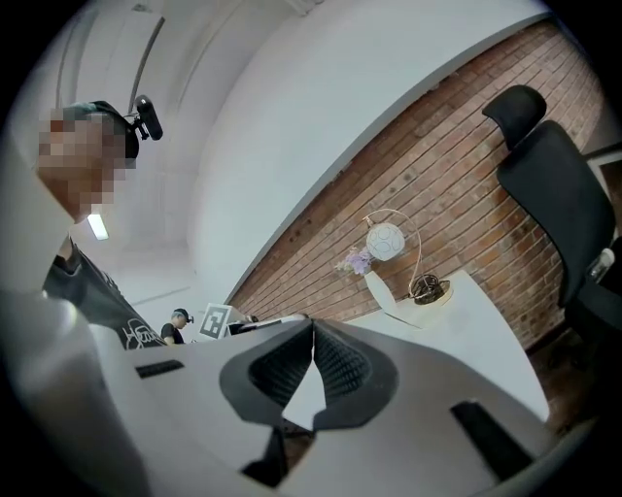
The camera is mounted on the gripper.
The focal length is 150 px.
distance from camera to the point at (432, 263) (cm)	52.8
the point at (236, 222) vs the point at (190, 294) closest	point at (236, 222)
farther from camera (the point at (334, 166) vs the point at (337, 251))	point at (337, 251)
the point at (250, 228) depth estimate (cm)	100.5
